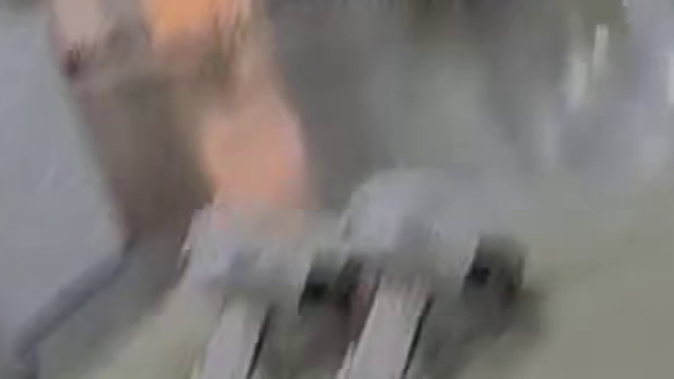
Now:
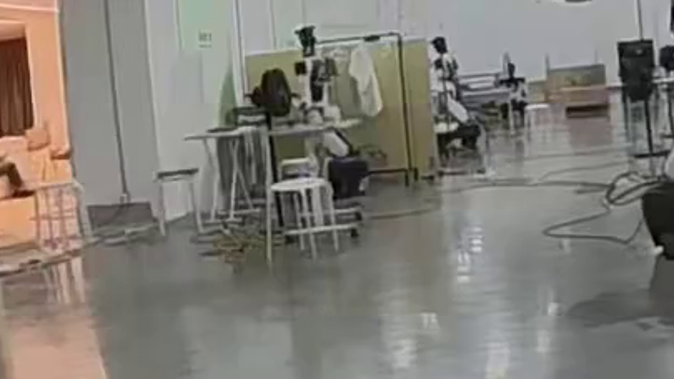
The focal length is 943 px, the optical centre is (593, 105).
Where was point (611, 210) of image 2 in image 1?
out of view
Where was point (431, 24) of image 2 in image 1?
out of view
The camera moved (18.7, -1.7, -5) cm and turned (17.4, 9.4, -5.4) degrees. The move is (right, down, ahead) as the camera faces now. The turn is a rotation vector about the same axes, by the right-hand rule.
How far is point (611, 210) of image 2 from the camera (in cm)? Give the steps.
Match in image 1: out of view, so can't triangulate
Depth by eye: about 610.3 cm
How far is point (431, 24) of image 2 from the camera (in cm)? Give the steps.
Match in image 1: out of view, so can't triangulate
Depth by eye: about 816.5 cm
